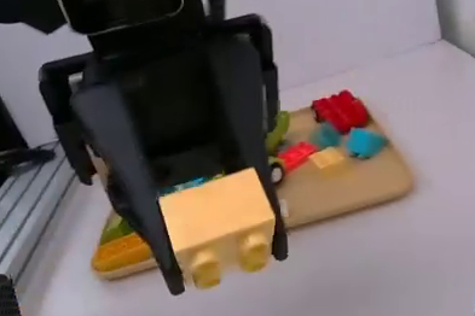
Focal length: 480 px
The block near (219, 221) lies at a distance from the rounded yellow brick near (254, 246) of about 1.3 centimeters.
